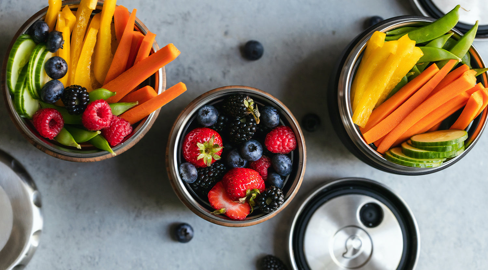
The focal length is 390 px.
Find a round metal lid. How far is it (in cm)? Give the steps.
Pixel: (354, 229)
Opposite edges: (291, 228), (417, 229)
Apparent size = √((417 - 291)² + (229 - 228)²) = 126 px
Actual size ≈ 10.5 cm
Depth = focal length · actual size / apparent size = 390 · 10.5 / 126 = 32.5 cm
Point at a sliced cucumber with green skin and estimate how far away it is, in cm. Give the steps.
Pixel: (440, 138)
Opposite edges: (410, 140), (467, 135)
Apparent size = √((467 - 410)² + (140 - 135)²) = 57 px
Actual size ≈ 4.0 cm
Depth = focal length · actual size / apparent size = 390 · 4.0 / 57 = 27.4 cm
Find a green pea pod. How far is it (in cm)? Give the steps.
Pixel: (432, 28)
Opposite edges: (387, 40), (458, 16)
Apparent size = √((458 - 387)² + (40 - 16)²) = 75 px
Actual size ≈ 5.3 cm
Depth = focal length · actual size / apparent size = 390 · 5.3 / 75 = 27.6 cm
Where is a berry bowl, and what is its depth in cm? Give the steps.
Pixel: (236, 157)
Opposite edges: (235, 86), (236, 226)
Apparent size = √((236 - 235)² + (226 - 86)²) = 140 px
Actual size ≈ 9.7 cm
Depth = focal length · actual size / apparent size = 390 · 9.7 / 140 = 27.0 cm
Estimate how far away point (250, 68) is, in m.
0.325
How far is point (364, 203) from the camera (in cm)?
32.1
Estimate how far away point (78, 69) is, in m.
0.249
